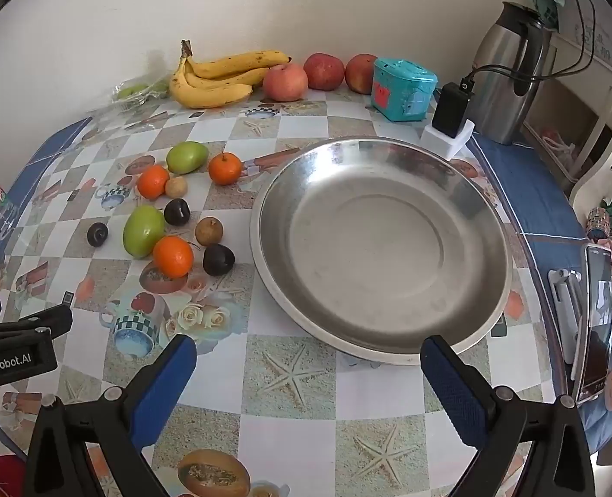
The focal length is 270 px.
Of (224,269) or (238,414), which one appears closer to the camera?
(238,414)

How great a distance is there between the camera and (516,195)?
27.8 centimetres

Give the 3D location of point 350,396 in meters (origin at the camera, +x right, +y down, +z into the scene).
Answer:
(0.031, 0.103, 0.163)

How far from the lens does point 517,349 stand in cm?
17.0

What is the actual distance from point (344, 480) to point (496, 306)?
0.556ft

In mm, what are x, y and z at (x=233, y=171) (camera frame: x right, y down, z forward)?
(-75, -81, 261)

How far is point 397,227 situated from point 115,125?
1.852ft

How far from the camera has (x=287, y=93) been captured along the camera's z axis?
1.192 feet

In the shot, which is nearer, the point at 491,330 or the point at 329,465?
the point at 329,465

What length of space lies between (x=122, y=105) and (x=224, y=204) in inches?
14.59

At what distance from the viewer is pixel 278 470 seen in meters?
0.132

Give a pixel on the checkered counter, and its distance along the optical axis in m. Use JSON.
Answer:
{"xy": [291, 431], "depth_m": 0.149}

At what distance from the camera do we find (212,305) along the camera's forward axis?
0.201 metres

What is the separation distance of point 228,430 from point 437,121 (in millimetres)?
398

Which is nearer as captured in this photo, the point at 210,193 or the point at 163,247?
the point at 163,247

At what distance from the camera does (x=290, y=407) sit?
159 mm

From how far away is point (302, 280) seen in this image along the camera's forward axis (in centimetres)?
21.2

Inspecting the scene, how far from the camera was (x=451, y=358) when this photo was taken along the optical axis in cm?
8.0
